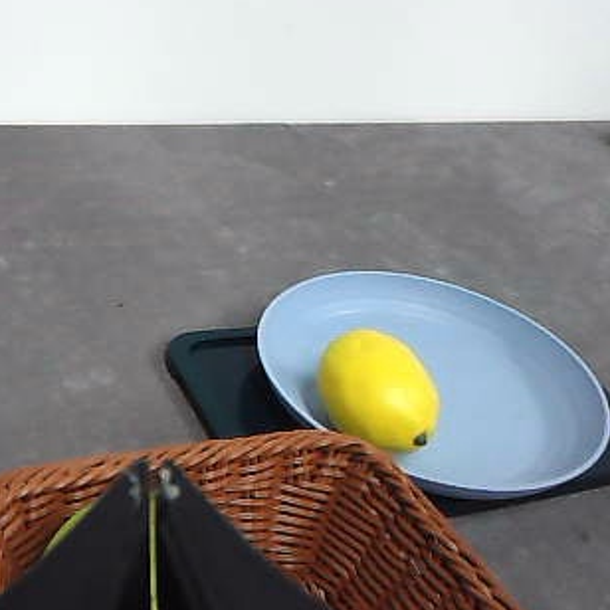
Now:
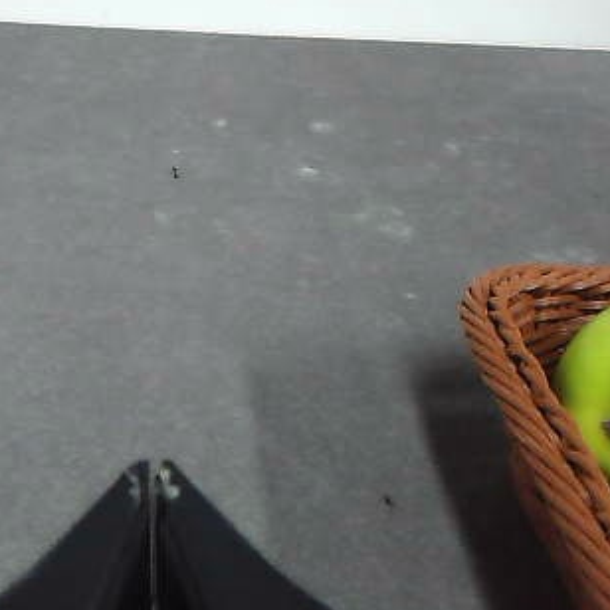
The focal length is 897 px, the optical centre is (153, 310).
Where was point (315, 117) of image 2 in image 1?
out of view
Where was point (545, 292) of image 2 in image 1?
[32, 496]
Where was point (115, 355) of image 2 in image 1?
out of view
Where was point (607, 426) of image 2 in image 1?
out of view
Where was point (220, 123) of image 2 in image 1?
out of view
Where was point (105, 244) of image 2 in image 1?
out of view
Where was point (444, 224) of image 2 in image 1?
out of view
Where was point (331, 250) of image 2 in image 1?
out of view
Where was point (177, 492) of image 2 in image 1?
on the gripper
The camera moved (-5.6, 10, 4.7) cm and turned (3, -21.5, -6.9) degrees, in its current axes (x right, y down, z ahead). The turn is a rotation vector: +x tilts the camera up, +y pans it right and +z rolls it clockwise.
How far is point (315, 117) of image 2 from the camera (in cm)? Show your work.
Match in image 1: out of view, so can't triangulate
Estimated depth ≈ 59.1 cm
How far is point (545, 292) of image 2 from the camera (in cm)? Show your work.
Match in image 1: (32, 496)
Lens distortion: small
Without the rotation = (32, 496) rotated by (-3, 21.5, 6.9) degrees = (348, 554)
Disparity in y = 554 − 292 = 262 px
Pixels from centre = 554 − 310 = 244 px
Depth = (focal length × move down − pixels from centre × move ahead) / disparity = (897 × 10 − 244 × 4.7) / 262 = (8970 − 1146.8) / 262 = 7823.2 / 262 = 29.9 cm
